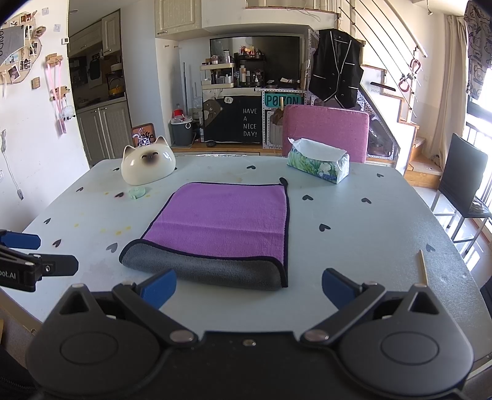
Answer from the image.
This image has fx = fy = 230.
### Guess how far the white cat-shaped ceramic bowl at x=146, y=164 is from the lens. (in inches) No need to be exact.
approx. 24in

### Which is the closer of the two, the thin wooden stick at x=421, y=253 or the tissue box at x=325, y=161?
the thin wooden stick

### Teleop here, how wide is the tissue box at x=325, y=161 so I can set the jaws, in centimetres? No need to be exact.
approx. 10cm

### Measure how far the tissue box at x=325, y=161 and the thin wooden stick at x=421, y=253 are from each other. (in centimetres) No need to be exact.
approx. 34cm

